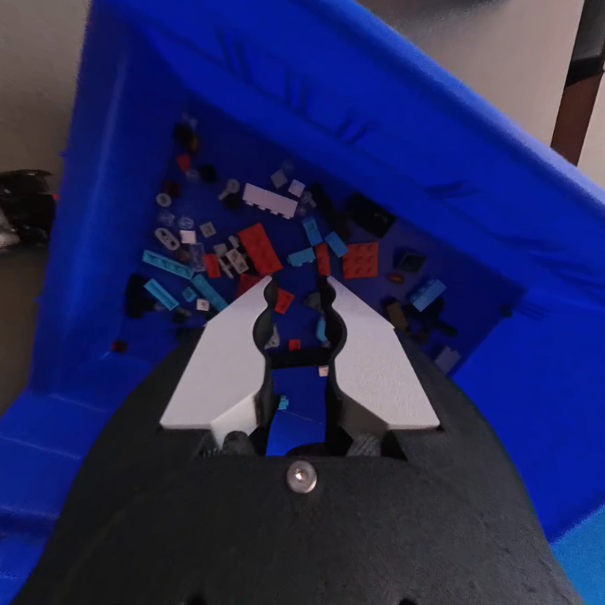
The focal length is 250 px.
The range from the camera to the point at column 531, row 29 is 13.6 cm.
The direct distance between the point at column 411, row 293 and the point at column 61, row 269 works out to 20.8 cm.
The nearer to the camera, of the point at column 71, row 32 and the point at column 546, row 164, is the point at column 546, row 164.
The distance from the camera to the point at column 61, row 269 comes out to 12.4 cm.
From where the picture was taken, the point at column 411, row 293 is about 18.7 cm away.
